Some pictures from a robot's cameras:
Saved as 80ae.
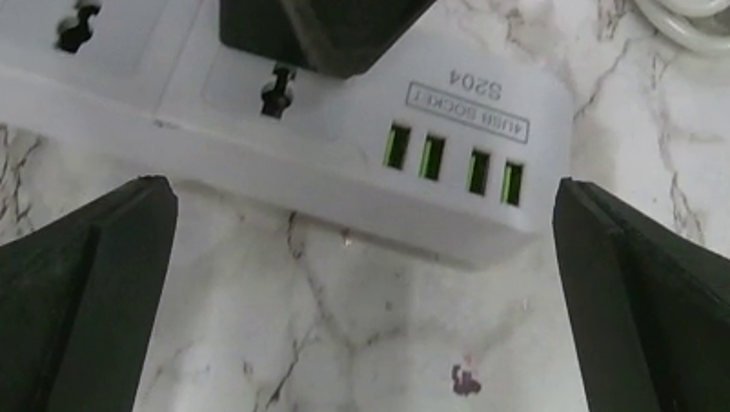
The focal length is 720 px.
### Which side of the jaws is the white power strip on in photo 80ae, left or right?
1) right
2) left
2) left

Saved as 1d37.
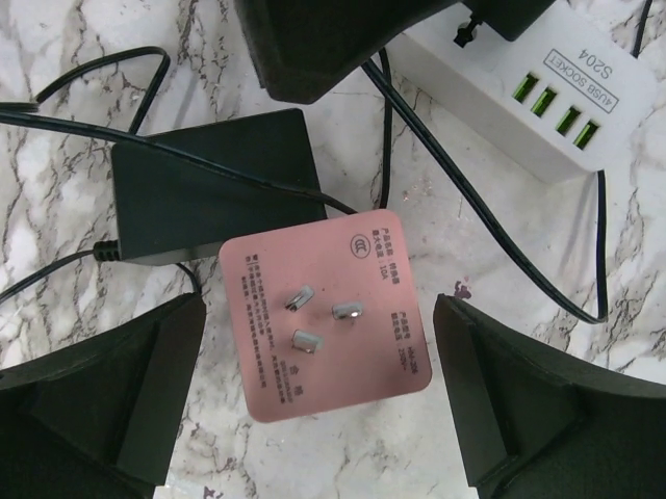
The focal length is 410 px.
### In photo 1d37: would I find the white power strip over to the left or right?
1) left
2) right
2) right

